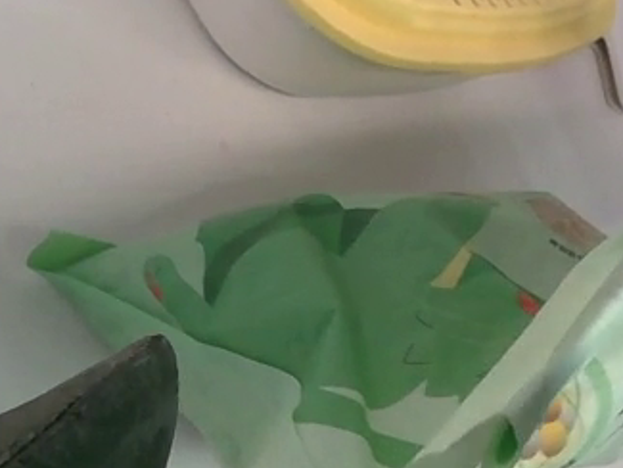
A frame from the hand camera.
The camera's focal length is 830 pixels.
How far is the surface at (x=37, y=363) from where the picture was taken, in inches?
Roughly 11.6 in.

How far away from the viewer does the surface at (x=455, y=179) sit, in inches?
Estimated at 18.0 in.

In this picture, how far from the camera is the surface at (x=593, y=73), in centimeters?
60.1 cm.

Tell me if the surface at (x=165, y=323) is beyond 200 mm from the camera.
yep

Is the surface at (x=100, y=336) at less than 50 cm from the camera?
yep

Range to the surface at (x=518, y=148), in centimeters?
I'd say 50.6 cm.

